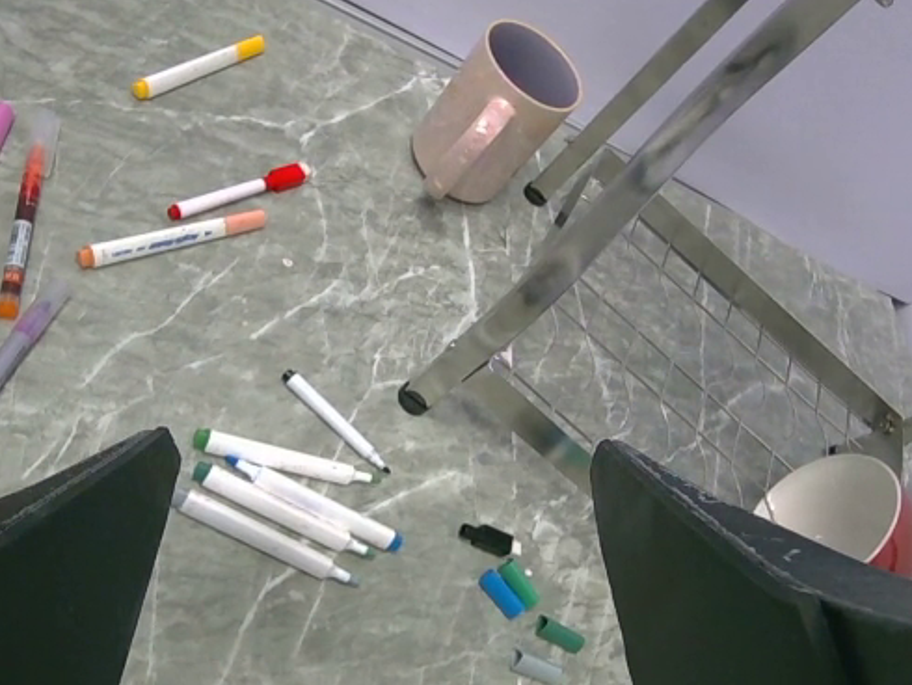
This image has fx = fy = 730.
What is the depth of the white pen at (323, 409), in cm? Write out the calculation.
True size ≈ 8.7 cm
Endpoints: (285, 373), (389, 472)
Apparent size = sqrt((389 - 285)^2 + (472 - 373)^2) = 144 px
Depth = focal length * true size / apparent size = 730 * 8.7 / 144 = 44.1 cm
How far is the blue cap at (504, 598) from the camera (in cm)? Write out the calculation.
True size ≈ 3.1 cm
Endpoints: (484, 574), (518, 614)
Apparent size = sqrt((518 - 484)^2 + (614 - 574)^2) = 52 px
Depth = focal length * true size / apparent size = 730 * 3.1 / 52 = 43.5 cm
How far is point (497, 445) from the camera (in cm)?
50.4
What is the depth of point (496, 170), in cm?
56.3
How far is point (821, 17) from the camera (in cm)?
29.0
